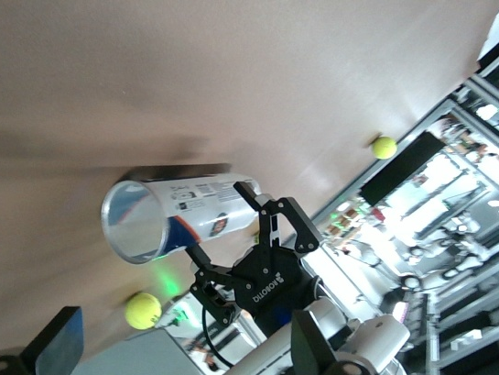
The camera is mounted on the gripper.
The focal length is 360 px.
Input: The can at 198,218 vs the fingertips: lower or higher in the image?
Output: higher
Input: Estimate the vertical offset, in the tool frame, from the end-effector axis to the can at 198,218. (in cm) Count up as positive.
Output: +2.4
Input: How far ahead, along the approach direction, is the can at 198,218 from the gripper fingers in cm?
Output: 17.7
